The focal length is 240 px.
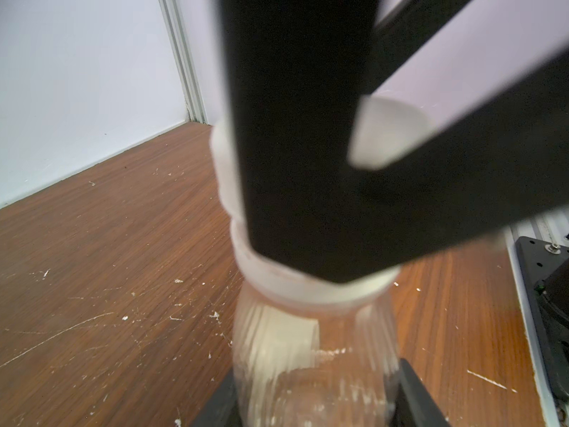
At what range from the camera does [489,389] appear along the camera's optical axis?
0.591ft

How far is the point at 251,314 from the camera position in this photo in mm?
73

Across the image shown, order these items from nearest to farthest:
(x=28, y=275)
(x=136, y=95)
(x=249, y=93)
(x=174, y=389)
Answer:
(x=249, y=93) → (x=174, y=389) → (x=28, y=275) → (x=136, y=95)

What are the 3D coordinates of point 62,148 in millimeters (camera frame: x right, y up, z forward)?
(-398, 107, 477)

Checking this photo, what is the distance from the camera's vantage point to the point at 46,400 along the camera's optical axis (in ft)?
0.655

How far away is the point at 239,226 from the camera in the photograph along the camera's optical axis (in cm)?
6.0

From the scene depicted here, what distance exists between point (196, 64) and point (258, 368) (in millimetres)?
707

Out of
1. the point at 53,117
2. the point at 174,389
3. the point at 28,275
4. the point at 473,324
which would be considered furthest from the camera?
the point at 53,117

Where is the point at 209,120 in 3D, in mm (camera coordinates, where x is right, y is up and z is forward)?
(-202, 236, 697)

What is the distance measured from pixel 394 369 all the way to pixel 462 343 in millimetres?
210

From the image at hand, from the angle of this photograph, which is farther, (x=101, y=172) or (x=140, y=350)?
(x=101, y=172)

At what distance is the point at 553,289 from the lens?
0.737 feet

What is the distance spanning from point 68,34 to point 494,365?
736 millimetres

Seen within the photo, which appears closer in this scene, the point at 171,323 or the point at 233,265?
the point at 171,323

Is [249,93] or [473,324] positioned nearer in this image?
[249,93]

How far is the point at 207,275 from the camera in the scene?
0.940 ft

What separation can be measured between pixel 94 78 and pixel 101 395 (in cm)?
52.3

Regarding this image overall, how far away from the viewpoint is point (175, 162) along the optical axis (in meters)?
0.507

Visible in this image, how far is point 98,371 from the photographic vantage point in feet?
0.701

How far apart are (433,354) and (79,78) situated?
2.204ft

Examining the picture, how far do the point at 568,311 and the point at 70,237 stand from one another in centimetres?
59.4

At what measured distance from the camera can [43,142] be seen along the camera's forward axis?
45.4 centimetres

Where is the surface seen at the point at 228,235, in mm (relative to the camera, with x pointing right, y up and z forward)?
(-75, -30, 337)
